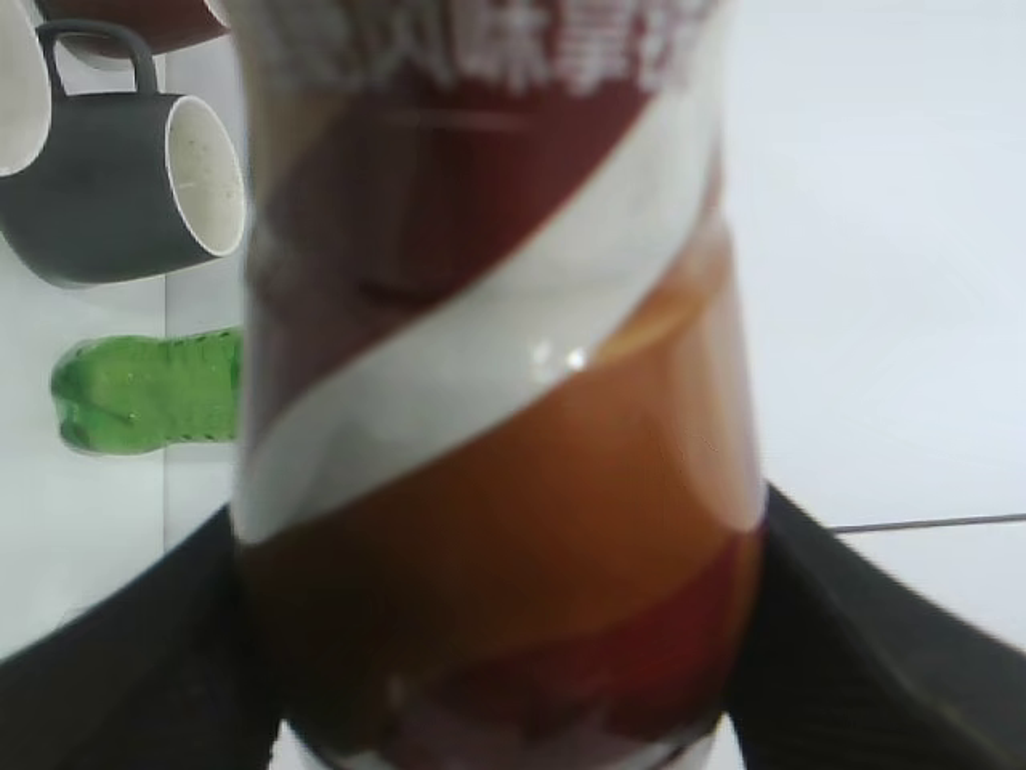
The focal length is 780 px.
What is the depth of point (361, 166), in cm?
6.6
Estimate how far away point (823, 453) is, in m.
0.494
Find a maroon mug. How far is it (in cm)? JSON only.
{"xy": [172, 24], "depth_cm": 40.4}
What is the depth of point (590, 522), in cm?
6.9
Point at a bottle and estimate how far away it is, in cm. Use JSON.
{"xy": [130, 393], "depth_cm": 38.4}
